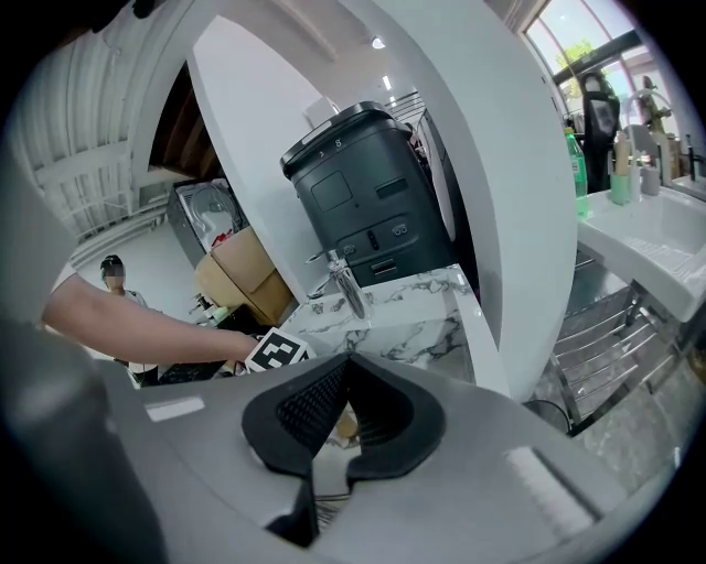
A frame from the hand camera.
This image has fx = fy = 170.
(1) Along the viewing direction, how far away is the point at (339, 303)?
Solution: 44.1 cm
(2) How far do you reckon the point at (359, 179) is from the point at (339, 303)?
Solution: 45.8 cm
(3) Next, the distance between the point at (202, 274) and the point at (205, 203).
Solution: 97.6 cm
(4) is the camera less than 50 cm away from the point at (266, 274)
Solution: No
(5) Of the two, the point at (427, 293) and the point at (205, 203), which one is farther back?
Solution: The point at (205, 203)
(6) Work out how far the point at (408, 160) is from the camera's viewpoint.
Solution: 52.2 cm
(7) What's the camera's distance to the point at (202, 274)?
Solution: 69.8 cm
